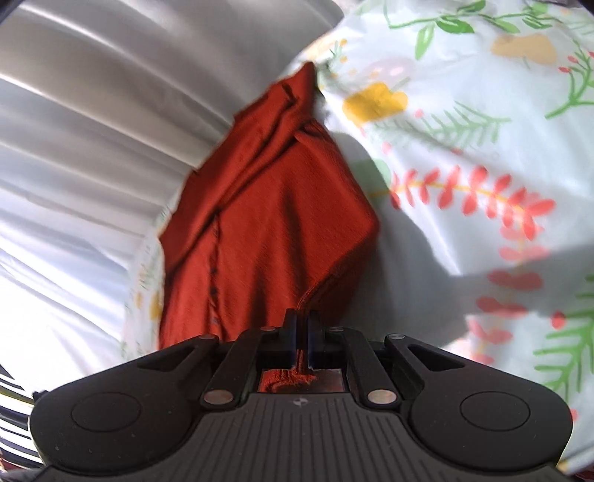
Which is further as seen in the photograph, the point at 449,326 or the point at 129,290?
the point at 129,290

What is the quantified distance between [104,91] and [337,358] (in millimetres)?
605

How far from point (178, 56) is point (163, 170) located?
11.15 inches

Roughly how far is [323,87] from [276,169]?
129 millimetres

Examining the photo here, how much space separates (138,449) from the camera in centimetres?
3.5

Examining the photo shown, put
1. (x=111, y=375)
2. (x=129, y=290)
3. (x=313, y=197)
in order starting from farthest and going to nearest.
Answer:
(x=129, y=290) > (x=313, y=197) > (x=111, y=375)

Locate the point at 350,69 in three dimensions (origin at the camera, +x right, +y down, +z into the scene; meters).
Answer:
(0.061, -0.234, 0.306)

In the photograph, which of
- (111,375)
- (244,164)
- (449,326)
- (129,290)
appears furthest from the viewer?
(129,290)

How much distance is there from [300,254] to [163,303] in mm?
363

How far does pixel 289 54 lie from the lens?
1.403 feet

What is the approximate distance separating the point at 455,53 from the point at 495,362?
252 mm

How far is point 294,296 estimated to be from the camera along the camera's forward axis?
246 mm

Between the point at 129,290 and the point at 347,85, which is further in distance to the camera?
the point at 129,290

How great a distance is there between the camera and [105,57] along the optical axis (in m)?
0.314

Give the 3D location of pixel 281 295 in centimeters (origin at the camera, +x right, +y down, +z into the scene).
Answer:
(-2.2, 4.5, 26.3)

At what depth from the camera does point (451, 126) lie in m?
0.174

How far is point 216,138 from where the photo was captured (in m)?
0.553

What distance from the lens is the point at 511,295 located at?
0.405 feet

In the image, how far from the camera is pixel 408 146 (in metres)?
0.197

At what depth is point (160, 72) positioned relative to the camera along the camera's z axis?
1.275ft

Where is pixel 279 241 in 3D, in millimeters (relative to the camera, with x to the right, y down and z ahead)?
(-25, -6, 284)

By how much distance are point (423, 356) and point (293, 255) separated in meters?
0.199
